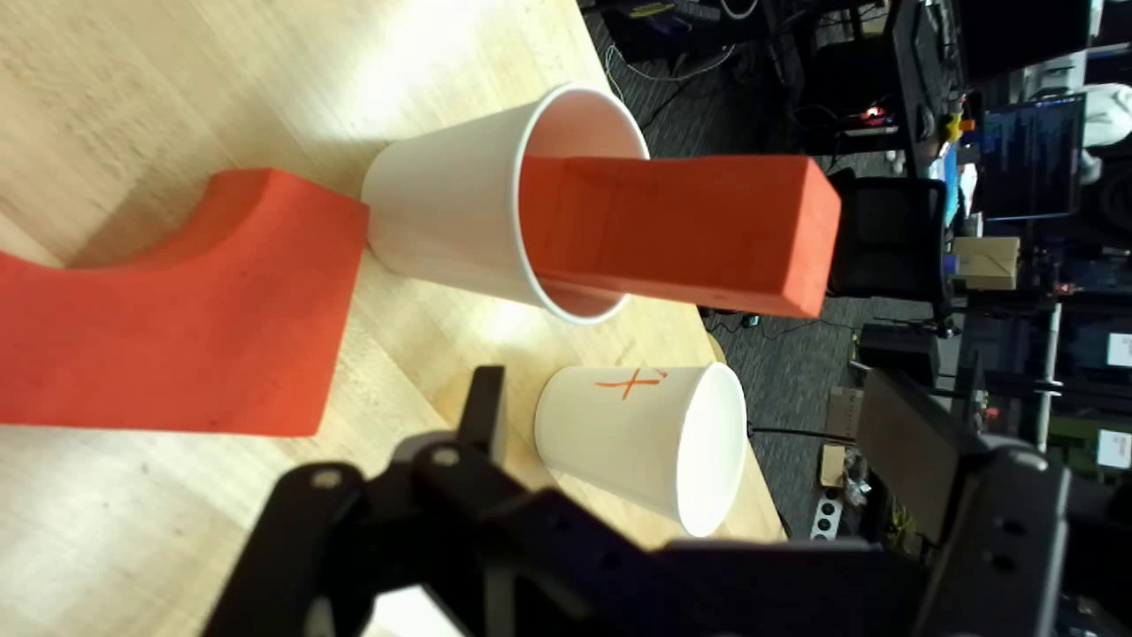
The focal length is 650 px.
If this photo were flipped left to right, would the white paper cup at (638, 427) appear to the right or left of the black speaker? Right
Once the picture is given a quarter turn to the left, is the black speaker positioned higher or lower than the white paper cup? Higher
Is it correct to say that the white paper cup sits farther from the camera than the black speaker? No
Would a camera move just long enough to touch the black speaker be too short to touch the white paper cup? No
